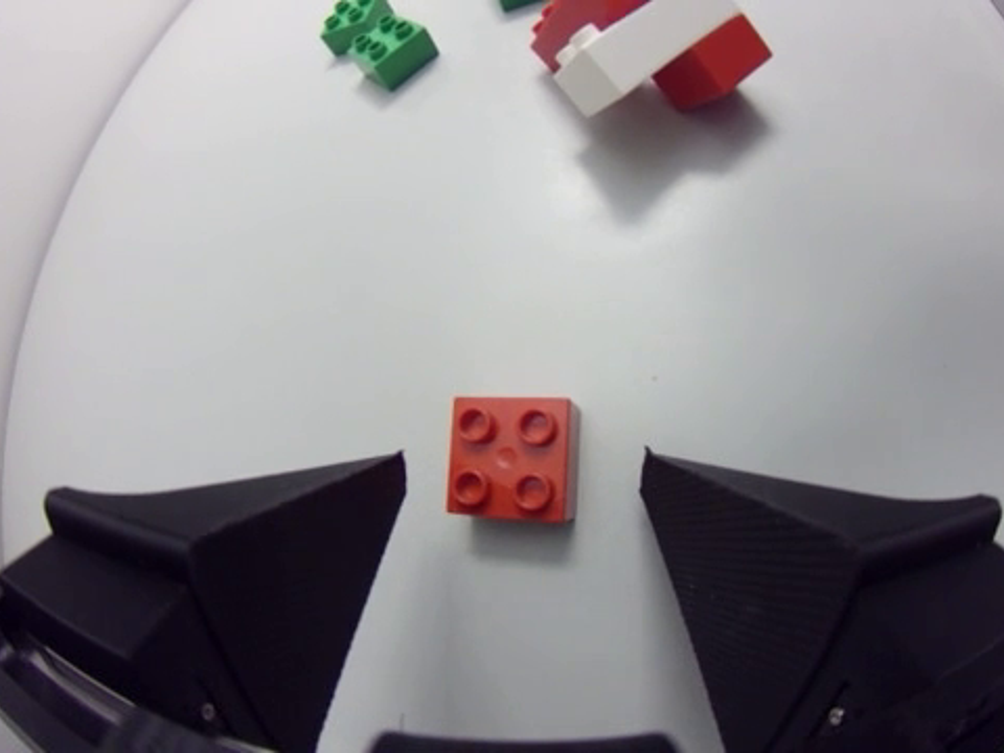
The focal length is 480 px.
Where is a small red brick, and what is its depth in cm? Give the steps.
Location: (515, 459)
Opposite edges: (448, 460), (572, 460)
Size in pixels = 572 - 448 = 124 px
Real size: about 3.2 cm
Distance = focal length * real size / size in pixels = 480 * 3.2 / 124 = 12.4 cm
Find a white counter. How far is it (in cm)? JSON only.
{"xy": [877, 275], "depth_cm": 12.0}
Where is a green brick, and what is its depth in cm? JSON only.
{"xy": [377, 36], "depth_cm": 19.0}
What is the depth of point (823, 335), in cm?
12.1
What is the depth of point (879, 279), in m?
0.12
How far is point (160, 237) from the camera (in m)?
0.23
